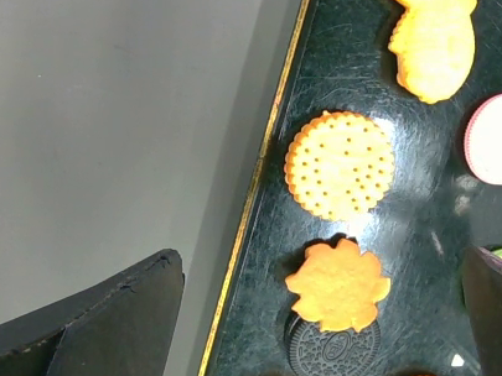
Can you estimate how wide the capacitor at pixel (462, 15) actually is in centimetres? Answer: can't see any capacitor
Point to an orange flower-edged cookie. Answer: (337, 283)
Do you know how wide the cookie at pixel (340, 163) is in centimetres? Answer: approx. 5 cm
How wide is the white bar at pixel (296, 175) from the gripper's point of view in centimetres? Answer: not in frame
